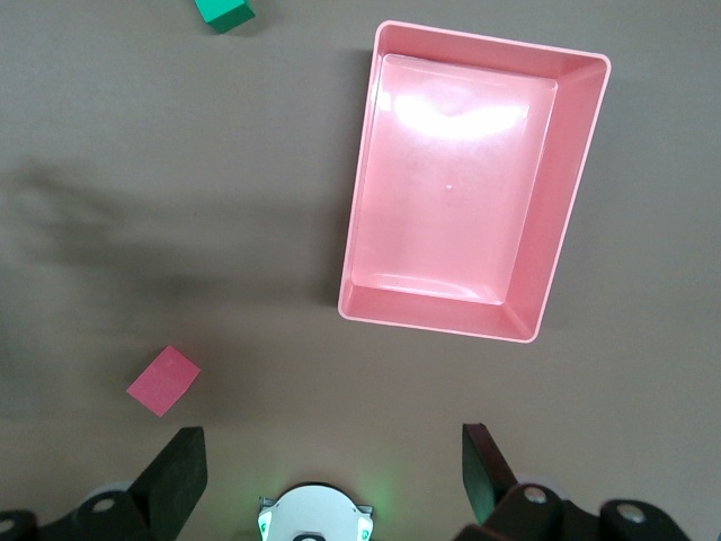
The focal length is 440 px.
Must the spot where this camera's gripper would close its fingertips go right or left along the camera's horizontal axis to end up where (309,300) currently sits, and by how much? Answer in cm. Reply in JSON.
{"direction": "left", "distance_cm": 6.6}

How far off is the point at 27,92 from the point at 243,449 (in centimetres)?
57.9

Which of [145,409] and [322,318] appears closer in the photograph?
[322,318]

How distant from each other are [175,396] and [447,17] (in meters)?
0.603

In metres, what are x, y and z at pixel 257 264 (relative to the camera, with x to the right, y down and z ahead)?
(-0.147, -0.011, 0.606)

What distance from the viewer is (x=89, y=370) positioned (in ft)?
2.156

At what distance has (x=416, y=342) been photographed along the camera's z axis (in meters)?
0.636

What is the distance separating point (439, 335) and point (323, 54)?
0.404 m

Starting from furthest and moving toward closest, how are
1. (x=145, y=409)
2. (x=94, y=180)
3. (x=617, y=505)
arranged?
(x=145, y=409) → (x=94, y=180) → (x=617, y=505)

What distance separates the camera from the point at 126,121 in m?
0.555

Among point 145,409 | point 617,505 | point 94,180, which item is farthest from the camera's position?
point 145,409

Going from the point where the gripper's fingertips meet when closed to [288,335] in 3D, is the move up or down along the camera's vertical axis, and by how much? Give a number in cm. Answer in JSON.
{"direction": "down", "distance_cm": 3.2}

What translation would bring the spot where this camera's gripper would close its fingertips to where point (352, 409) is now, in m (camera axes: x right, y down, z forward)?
(-0.006, 0.151, 0.506)

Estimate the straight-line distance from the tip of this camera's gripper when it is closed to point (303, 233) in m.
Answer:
0.449

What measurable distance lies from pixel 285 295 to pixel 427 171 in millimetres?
259

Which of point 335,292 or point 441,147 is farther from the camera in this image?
point 335,292

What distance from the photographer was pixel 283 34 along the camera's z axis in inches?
20.64

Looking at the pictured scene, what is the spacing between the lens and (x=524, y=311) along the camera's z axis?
1.827ft

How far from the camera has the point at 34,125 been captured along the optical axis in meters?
0.557

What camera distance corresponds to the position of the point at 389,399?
2.177ft

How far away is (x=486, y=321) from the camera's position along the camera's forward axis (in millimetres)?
566

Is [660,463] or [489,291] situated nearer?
[489,291]

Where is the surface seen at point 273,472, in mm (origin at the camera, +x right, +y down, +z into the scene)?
(-146, 326, 706)

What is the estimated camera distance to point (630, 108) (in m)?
0.541

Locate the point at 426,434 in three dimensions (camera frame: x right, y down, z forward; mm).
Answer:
(99, 254, 680)

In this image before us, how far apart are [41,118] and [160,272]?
24.2cm

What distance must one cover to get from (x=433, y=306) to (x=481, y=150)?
21.2cm
